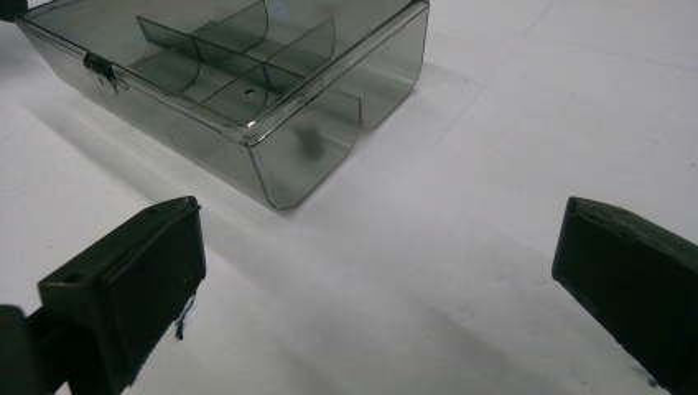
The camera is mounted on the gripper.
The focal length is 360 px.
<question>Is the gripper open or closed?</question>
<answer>The gripper is open.</answer>
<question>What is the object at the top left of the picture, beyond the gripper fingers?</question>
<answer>It is a see-through plastic box with dividers inside.</answer>
<question>Given pixel (264, 178) and pixel (51, 153), return the one farther from the camera.</question>
<answer>pixel (51, 153)</answer>
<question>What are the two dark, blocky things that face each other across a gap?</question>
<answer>Gripper fingers</answer>
<question>Answer this for the image: pixel (390, 239) closer to the camera than pixel (418, 376)?</question>
<answer>no</answer>
<question>depth check: pixel (295, 78) vs pixel (542, 374), which is farther</question>
<answer>pixel (295, 78)</answer>
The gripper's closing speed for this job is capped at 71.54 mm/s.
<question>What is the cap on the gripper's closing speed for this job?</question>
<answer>The gripper's closing speed is capped at 71.54 mm/s.</answer>
<question>What depth does the camera see the white table seen at (512, 124) at (meters)?</question>
<answer>roughly 0.181 m</answer>
